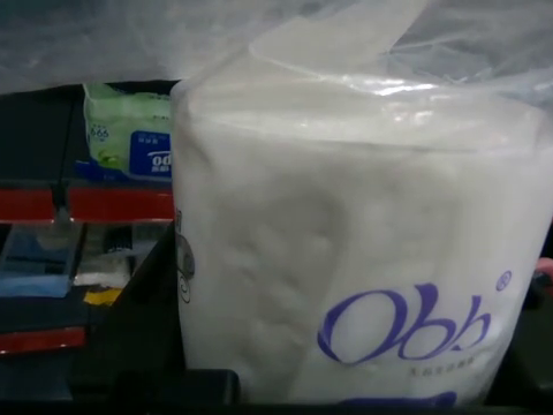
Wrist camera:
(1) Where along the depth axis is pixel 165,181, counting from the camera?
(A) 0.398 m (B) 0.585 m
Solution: A
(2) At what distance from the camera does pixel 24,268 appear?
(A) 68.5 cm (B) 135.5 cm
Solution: A
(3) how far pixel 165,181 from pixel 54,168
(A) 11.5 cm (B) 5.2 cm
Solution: A
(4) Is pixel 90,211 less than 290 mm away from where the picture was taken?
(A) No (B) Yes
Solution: A
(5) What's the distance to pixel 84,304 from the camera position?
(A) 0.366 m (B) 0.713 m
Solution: B
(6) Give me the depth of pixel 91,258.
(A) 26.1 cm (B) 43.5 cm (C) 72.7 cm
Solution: C
